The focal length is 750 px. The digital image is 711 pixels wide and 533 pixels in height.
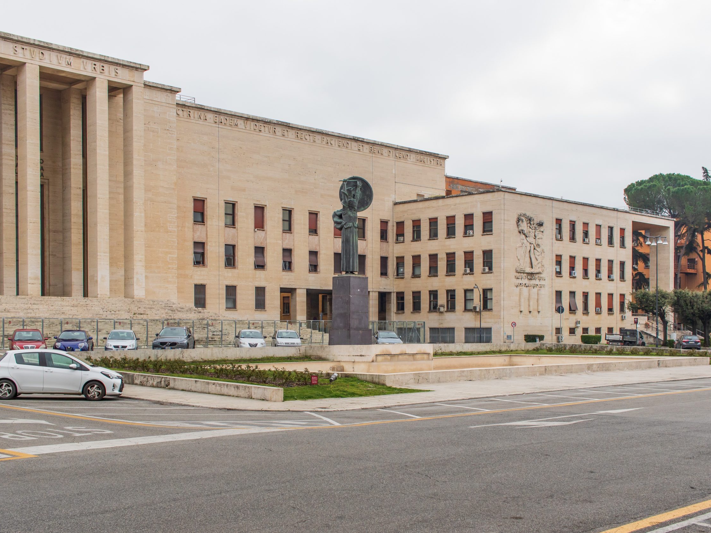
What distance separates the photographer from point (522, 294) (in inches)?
2597

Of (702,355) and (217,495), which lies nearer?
(217,495)

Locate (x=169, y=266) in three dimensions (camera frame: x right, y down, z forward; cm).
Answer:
(-1416, 0, 5703)

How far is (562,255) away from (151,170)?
3738 cm

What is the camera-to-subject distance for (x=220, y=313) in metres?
59.9

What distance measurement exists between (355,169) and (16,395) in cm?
5079

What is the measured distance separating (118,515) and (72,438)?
6438mm

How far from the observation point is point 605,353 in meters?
48.3

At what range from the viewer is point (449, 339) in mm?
67643

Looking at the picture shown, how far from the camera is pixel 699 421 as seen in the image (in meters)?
17.3

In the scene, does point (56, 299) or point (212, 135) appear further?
point (212, 135)

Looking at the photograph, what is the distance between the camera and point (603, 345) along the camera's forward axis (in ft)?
173

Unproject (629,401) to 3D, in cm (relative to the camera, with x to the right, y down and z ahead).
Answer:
(830, 409, 2275)

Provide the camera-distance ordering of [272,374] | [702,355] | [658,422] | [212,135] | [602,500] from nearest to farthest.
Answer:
[602,500] < [658,422] < [272,374] < [702,355] < [212,135]

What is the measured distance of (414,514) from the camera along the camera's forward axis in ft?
27.8

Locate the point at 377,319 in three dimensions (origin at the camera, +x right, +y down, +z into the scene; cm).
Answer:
(217, 524, 7363)

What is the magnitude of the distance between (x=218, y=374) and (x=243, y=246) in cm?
3548

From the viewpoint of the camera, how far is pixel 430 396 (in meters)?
24.0

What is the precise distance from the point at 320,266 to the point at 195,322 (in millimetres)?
22172

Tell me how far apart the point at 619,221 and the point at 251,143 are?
1509 inches

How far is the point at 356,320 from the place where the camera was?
35.0 metres

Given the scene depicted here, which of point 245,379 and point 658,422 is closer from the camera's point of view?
point 658,422

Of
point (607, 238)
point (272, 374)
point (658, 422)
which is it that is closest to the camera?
point (658, 422)
